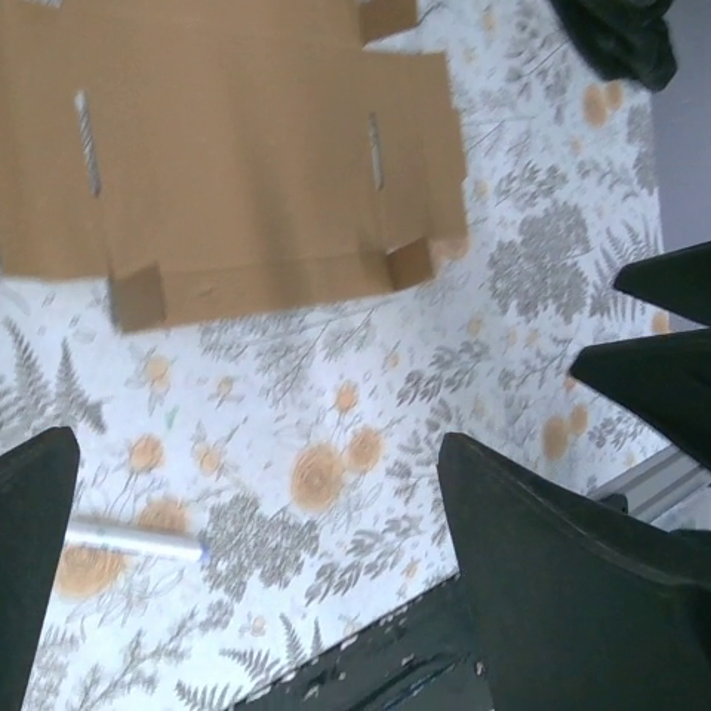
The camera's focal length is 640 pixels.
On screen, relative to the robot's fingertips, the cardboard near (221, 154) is higher.
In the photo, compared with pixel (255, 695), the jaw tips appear higher.
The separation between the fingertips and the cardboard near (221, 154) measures 0.25 m.
